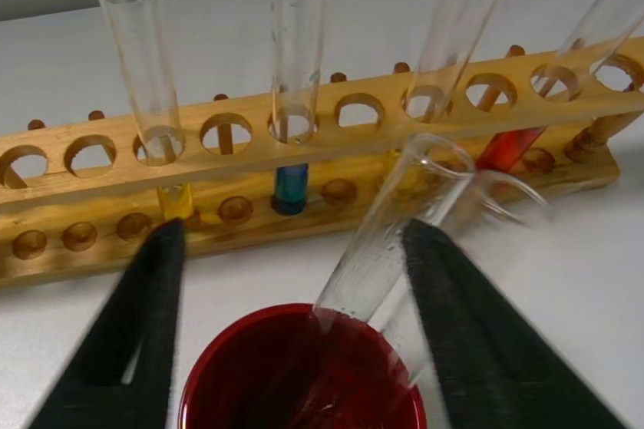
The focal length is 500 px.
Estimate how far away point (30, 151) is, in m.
0.22
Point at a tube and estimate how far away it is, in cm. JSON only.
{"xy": [153, 104], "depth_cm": 17.7}
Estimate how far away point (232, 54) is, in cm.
35.0
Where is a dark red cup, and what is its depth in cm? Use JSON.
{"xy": [272, 384], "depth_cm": 20.4}
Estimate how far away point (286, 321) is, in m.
0.18
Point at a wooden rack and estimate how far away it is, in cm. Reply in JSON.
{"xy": [16, 231], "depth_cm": 28.2}
